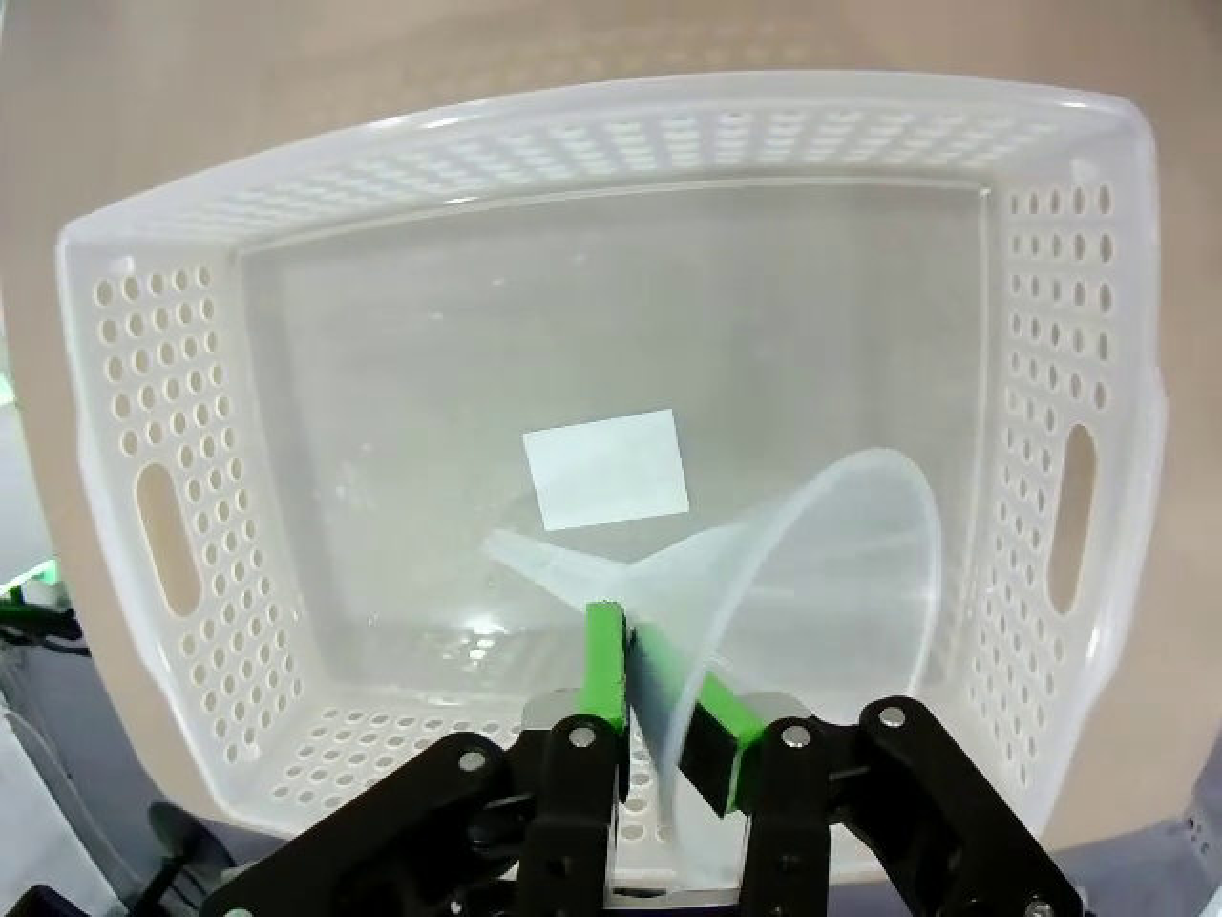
**Question:** How wide do my fingers need to spread to hold the white label? Reply in plain English.
**Answer:** It's about 1.4 in across.

**Question:** What's the physical length of the white label? Reply in plain English.
**Answer:** Looks like 2.0 in.

